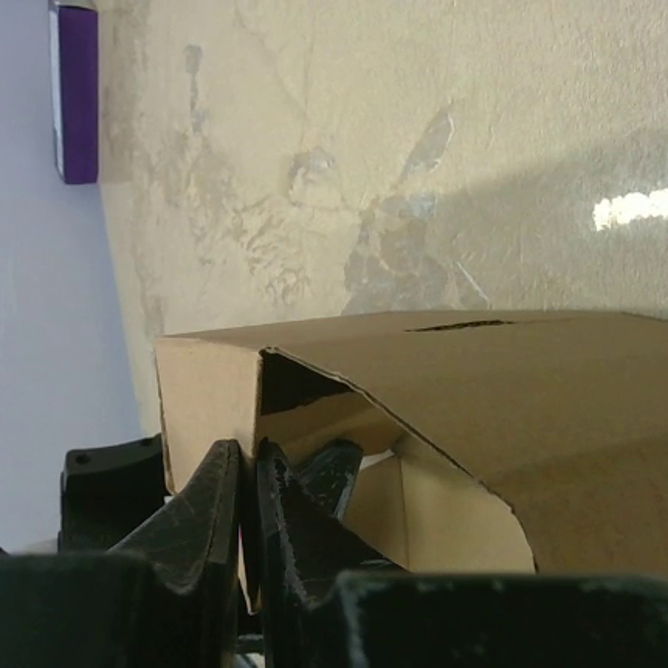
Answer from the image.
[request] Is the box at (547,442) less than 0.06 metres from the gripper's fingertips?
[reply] no
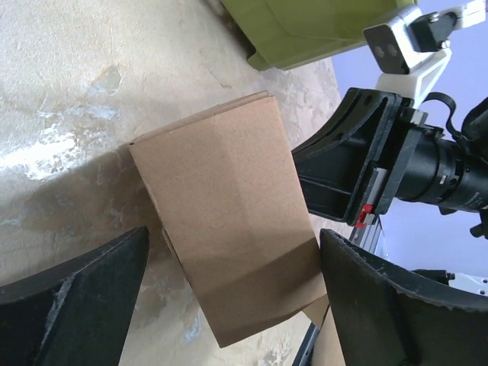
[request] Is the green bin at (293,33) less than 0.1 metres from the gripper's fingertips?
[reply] no
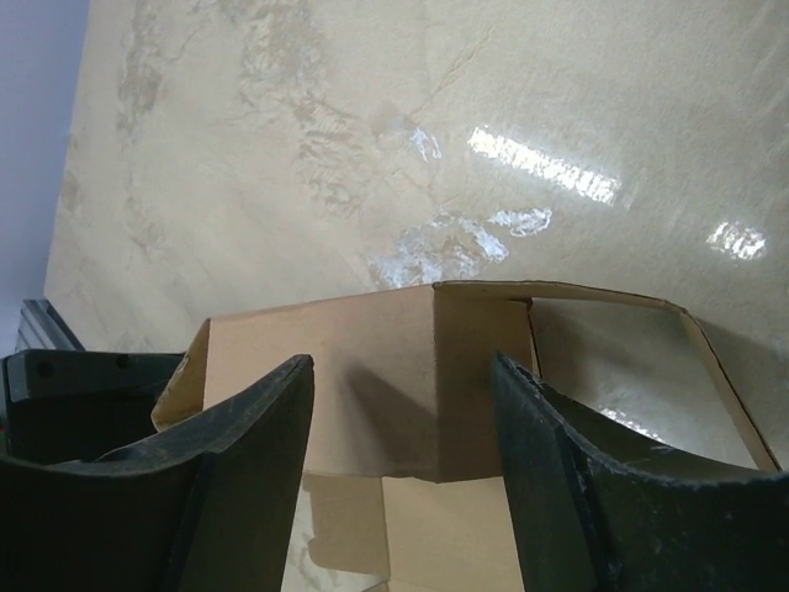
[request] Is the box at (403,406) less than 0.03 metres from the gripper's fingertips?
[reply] yes
